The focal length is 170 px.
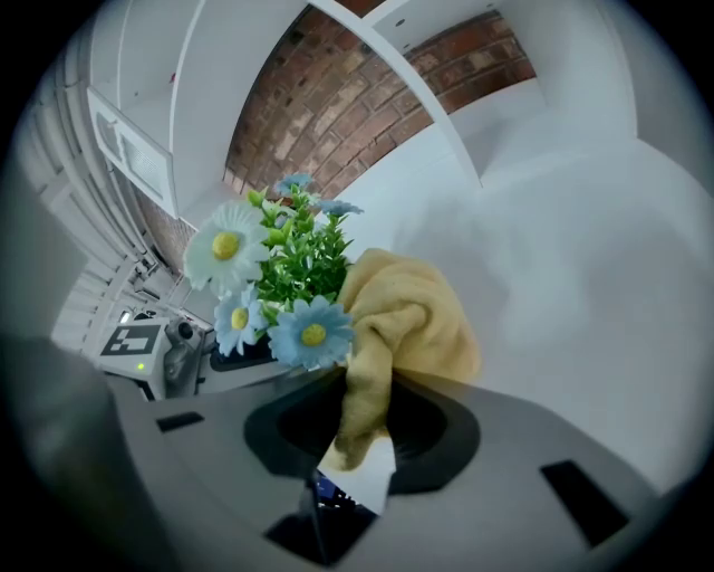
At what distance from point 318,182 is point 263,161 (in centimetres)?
24.6

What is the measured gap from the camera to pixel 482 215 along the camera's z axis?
6.72 inches

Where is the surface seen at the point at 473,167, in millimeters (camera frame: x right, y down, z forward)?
(150, -157, 172)

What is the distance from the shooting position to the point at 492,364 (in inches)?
3.96

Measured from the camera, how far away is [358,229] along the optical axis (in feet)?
1.222

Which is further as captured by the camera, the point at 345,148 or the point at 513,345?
the point at 345,148

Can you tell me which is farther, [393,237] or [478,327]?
[393,237]

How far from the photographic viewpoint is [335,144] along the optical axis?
0.440 meters

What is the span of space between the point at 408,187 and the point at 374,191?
117 millimetres

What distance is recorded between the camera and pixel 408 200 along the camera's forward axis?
11.28 inches

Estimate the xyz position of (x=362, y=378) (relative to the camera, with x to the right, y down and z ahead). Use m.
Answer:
(0.001, 0.054, 0.090)

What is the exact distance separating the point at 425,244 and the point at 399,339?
15.6cm

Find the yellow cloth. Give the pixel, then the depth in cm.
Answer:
(411,318), 10.4 cm

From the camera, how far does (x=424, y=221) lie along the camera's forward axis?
235 millimetres

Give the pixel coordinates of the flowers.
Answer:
(311,333)

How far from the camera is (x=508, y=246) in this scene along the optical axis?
133 millimetres

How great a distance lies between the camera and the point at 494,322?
114 millimetres

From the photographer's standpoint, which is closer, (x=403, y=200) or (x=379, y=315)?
(x=379, y=315)

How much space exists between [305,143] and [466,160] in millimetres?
526
